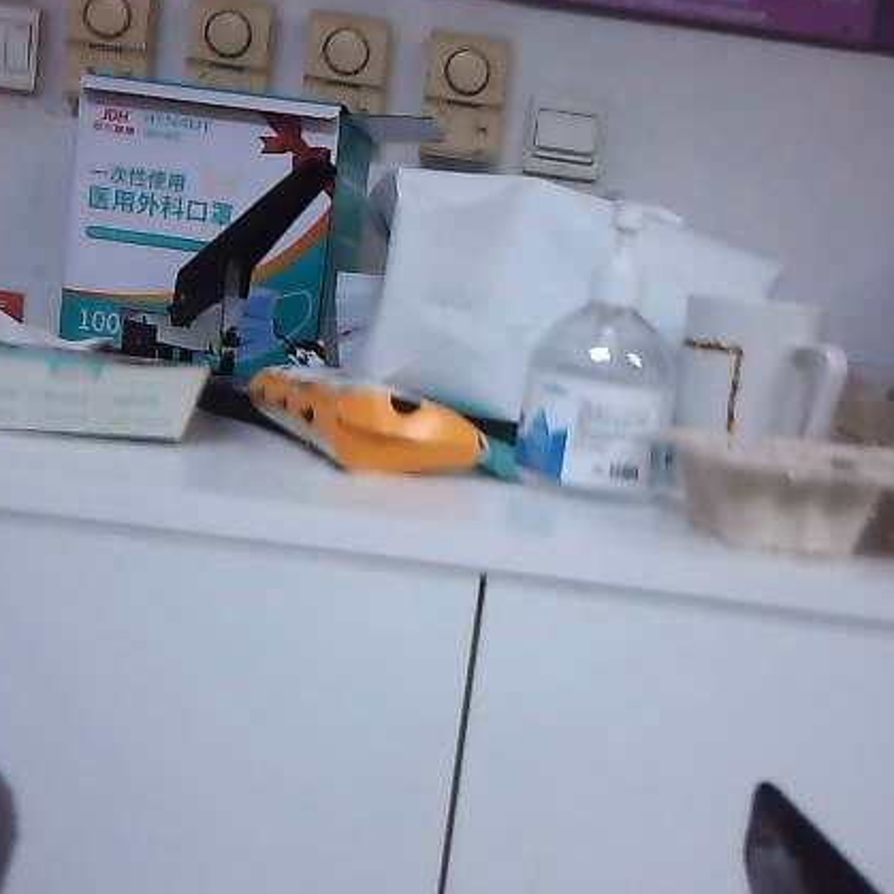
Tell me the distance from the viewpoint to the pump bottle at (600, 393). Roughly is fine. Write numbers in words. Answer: Fifty-one centimetres
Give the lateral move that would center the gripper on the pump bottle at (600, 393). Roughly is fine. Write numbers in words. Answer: Right by seven centimetres
